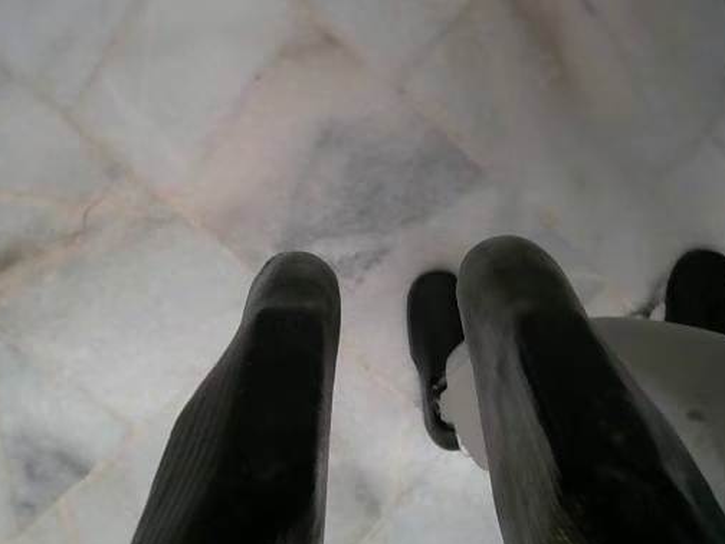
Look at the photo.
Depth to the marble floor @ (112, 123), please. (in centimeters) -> 63.7
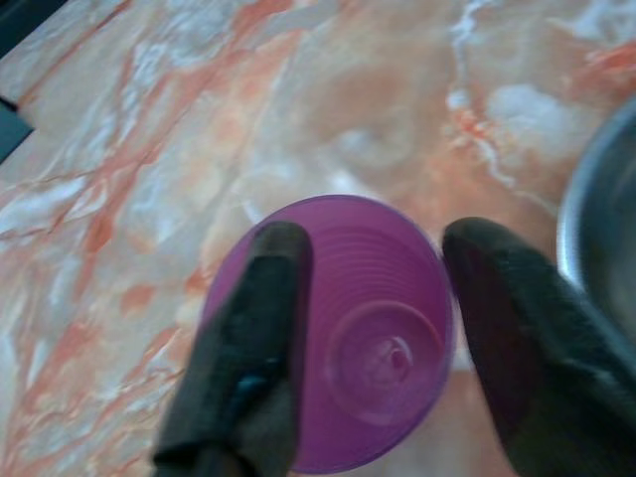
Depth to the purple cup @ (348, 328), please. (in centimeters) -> 14.9
